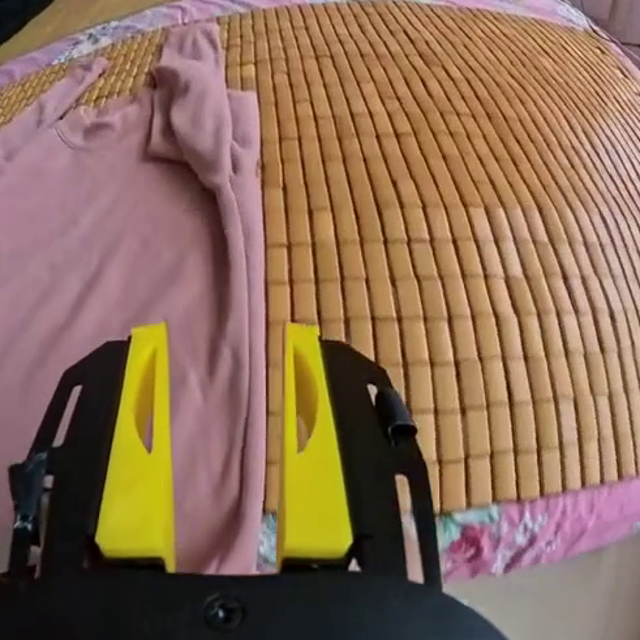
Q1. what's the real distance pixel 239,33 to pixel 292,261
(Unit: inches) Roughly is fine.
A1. 21 inches

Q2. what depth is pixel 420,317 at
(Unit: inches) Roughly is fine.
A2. 13 inches

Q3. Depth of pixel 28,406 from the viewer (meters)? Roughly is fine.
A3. 0.29 meters

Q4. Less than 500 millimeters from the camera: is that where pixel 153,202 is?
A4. Yes

